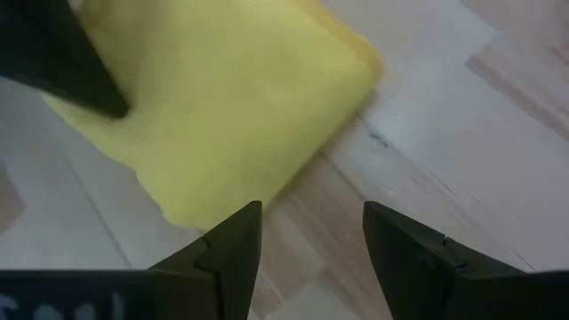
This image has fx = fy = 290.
distance camera to the spot at pixel (443, 96)	14 centimeters
the spot at pixel (134, 106) z distance from camera	15 centimeters
the spot at pixel (352, 90) z-depth	14 centimeters
estimated depth of the spot at pixel (436, 161)	14 centimeters
the spot at pixel (431, 215) z distance from camera	13 centimeters
the spot at pixel (260, 182) depth	14 centimeters
